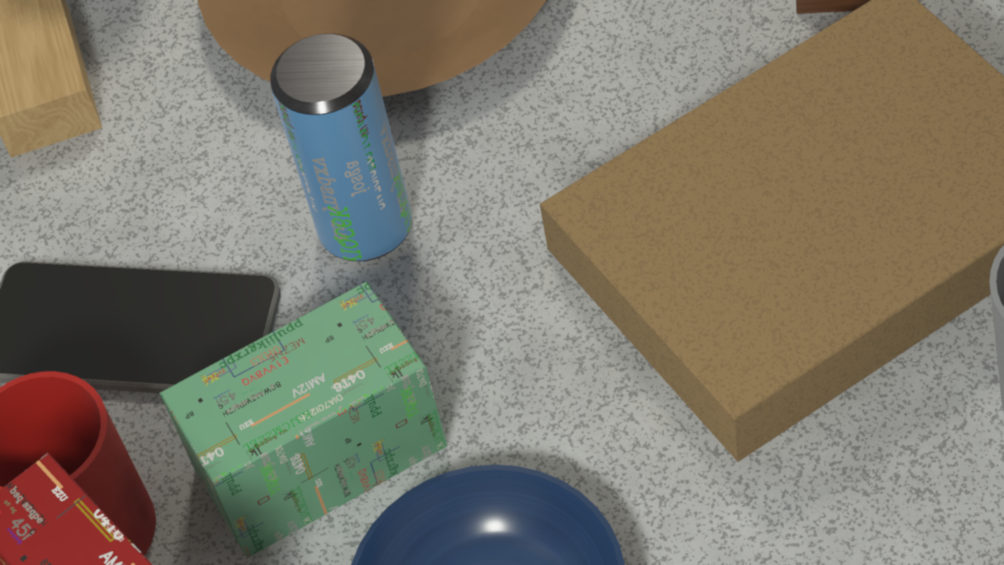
the box at (307,418) → the can at (342,145) length: 14.8 centimeters
depth to the point at (129,290): 122.5 centimeters
the can at (342,145) depth estimate: 114.3 centimeters
sensor-to-phone at (128,322) distance: 121.3 centimeters
the point at (296,180) depth from viewpoint: 126.6 centimeters
the point at (975,412) ↔ the phone at (128,322) distance: 44.8 centimeters
